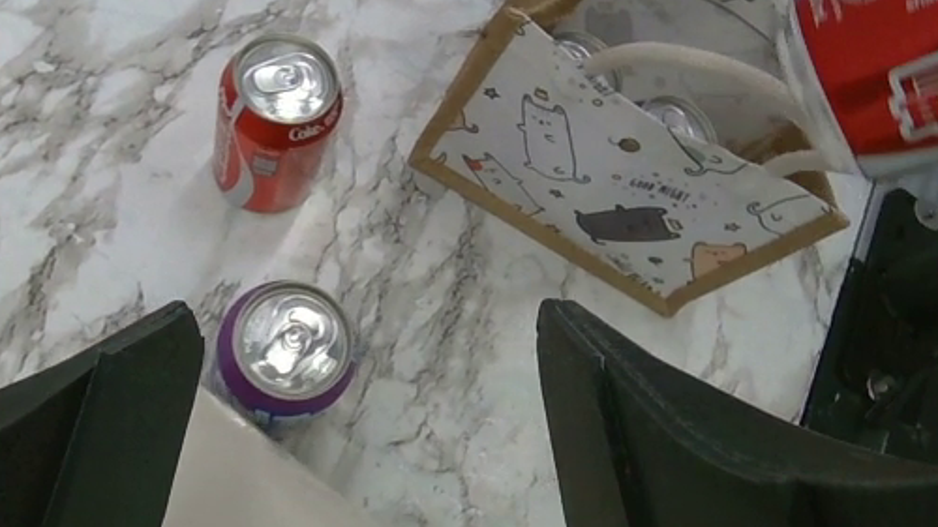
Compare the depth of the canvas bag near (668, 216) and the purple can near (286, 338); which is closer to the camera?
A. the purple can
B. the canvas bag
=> A
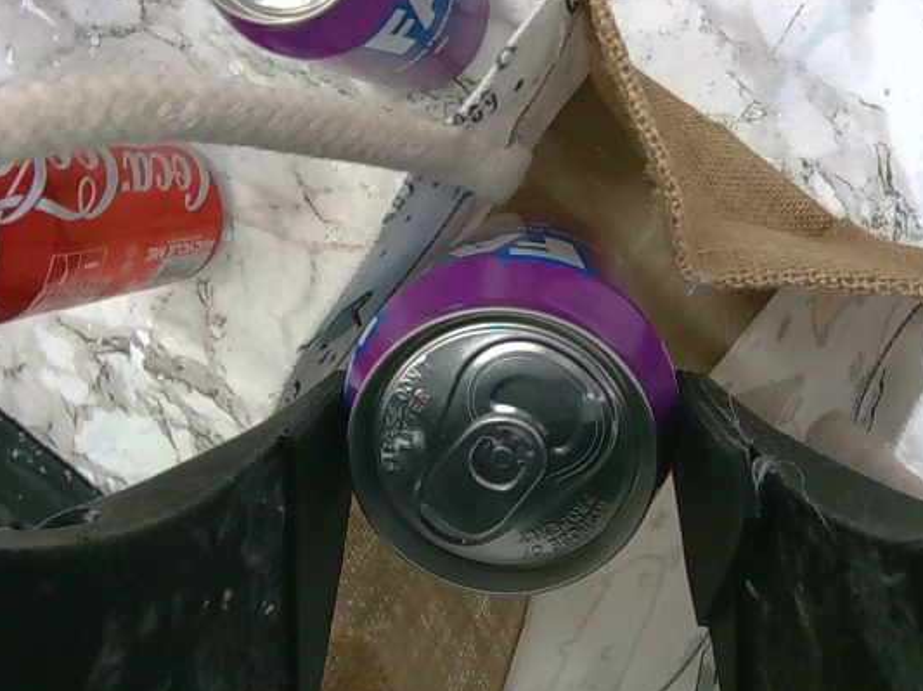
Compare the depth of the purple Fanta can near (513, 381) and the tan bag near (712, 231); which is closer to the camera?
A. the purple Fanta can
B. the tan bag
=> A
